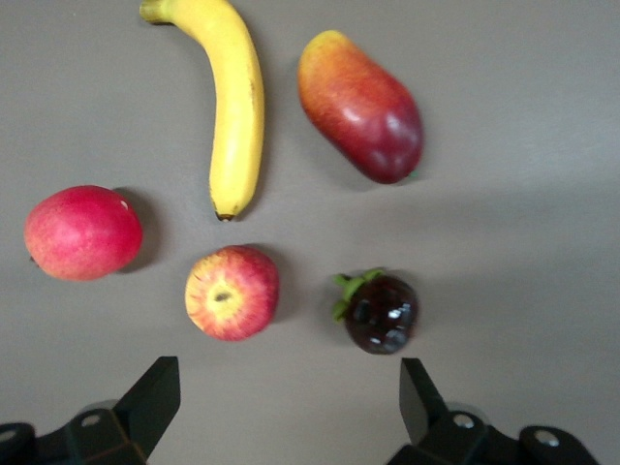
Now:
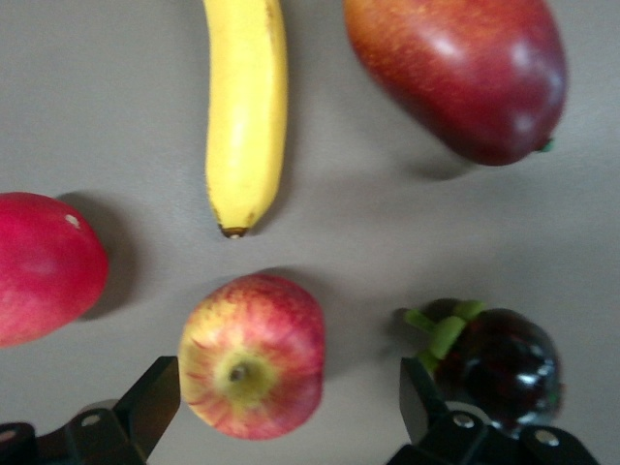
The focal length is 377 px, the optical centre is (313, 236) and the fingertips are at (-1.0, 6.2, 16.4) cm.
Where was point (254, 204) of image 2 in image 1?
[238, 200]
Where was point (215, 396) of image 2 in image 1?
[206, 310]
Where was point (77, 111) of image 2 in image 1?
[128, 134]
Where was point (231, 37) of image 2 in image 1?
[229, 99]
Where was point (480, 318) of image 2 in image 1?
[374, 278]
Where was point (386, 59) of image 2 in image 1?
[317, 119]
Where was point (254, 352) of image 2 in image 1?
[230, 285]
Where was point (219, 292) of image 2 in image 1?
[212, 252]
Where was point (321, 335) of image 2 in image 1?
[272, 280]
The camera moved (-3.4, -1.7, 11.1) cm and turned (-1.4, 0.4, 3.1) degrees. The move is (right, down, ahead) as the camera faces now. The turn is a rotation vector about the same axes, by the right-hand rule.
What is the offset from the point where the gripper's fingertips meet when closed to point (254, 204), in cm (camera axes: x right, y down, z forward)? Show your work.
Same point in image 1: (238, 200)
Lens distortion: small
Corrected for the turn = (238, 200) rotated by (1.4, -0.4, -3.1) degrees = (233, 195)
Shift in x = 233 - 254 = -21 px
Pixels from centre = 233 - 313 = -80 px
Depth = (focal length * move right - pixels from centre * move ahead) / shift = (377 * (-3.4) - (-80) * 11.1) / (-21) = (-1281.8 - (-888)) / (-21) = -393.8 / (-21) = 18.8 cm
Right of the camera = (x - centre x) * depth / focal length = (254 - 313) * 18.8 / 377 = -2.9 cm
Down from the camera = (y - centre y) * depth / focal length = (204 - 236) * 18.8 / 377 = -1.6 cm
Offset = (right, down, depth) - fingertips = (-2.9, -1.6, 18.8) - (-1.0, 6.2, 16.4) = (-1.9, -7.8, 2.4) cm
Between the fingers? no
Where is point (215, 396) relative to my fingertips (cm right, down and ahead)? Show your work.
Same point in image 1: (206, 310)
Lens distortion: small
Corrected for the turn = (206, 310) rotated by (1.4, -0.4, -3.1) degrees = (208, 306)
Shift in y = 306 - 396 = -90 px
Pixels from centre = 306 - 236 = 70 px
Depth = (focal length * move down - pixels from centre * move ahead) / shift = (377 * (-1.7) - 70 * 11.1) / (-90) = (-640.9 - 777) / (-90) = -1417.9 / (-90) = 15.8 cm
Right of the camera = (x - centre x) * depth / focal length = (215 - 313) * 15.8 / 377 = -4.1 cm
Down from the camera = (y - centre y) * depth / focal length = (396 - 236) * 15.8 / 377 = 6.7 cm
Offset = (right, down, depth) - fingertips = (-4.1, 6.7, 15.8) - (-1.0, 6.2, 16.4) = (-3.1, 0.5, -0.6) cm
Between the fingers? maybe
